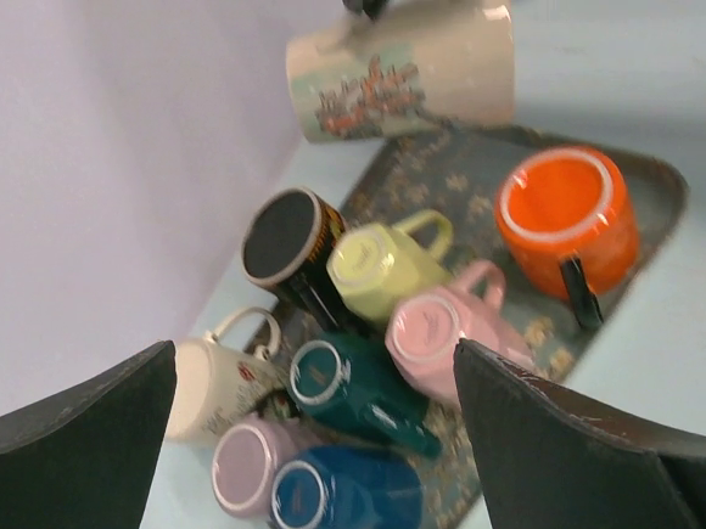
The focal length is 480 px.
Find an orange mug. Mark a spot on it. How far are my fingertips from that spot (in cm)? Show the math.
Where the fingertips would meet: pixel (314, 352), depth ≈ 14.9 cm
Orange mug: pixel (564, 209), depth ≈ 31.9 cm
Forward = object depth − fingertip depth = 31.9 − 14.9 = 17.0 cm
Right of the fingertips ≈ 16.6 cm
Down from the fingertips ≈ -7.6 cm
Total distance = √(forward² + right² + down²) = √(17.0² + 16.6² + (-7.6)²) = 24.9 cm
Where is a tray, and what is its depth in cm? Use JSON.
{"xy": [450, 170], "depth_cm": 49.1}
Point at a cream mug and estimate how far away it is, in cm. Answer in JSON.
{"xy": [223, 382], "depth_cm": 43.8}
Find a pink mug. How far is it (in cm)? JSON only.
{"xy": [429, 322], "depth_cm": 31.7}
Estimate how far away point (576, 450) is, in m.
0.080
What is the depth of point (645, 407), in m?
0.321
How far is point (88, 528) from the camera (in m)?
0.094
